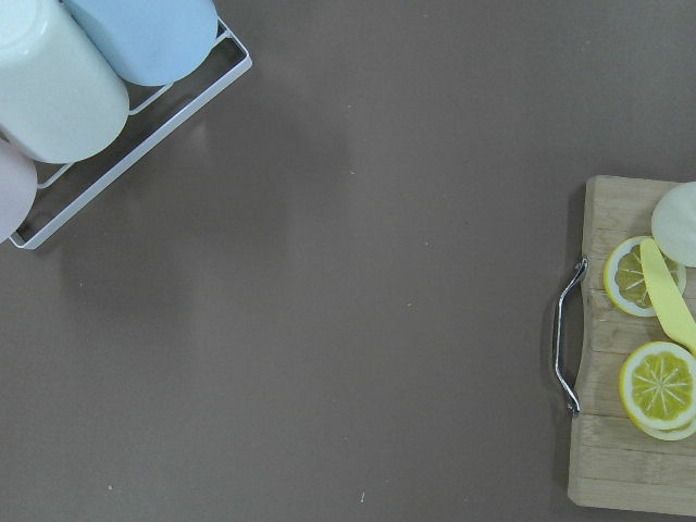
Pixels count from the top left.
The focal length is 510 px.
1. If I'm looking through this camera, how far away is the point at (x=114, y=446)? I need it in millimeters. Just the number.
354
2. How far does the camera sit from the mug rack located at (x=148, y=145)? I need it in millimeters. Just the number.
374
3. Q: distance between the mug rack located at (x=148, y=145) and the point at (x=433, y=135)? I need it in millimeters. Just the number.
212
